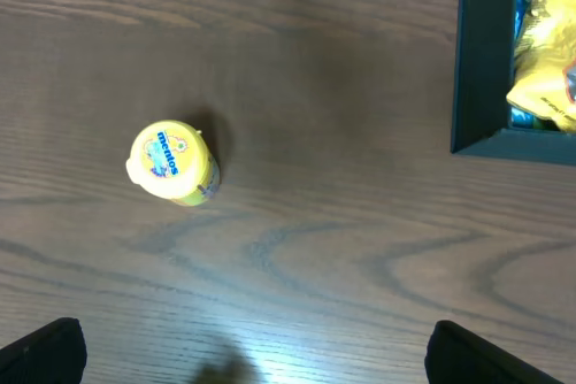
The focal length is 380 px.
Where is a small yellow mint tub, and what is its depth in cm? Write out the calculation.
Pixel: (171, 162)
Endpoints: (159, 197), (193, 129)
Span in the image = √((193 - 159)² + (197 - 129)²) = 76 px
True span ≈ 5.4 cm
Distance from the camera = focal length · true span / span in the image = 380 · 5.4 / 76 = 27.0 cm
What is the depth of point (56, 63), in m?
0.372
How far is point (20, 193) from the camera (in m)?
0.361
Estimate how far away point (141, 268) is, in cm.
35.0
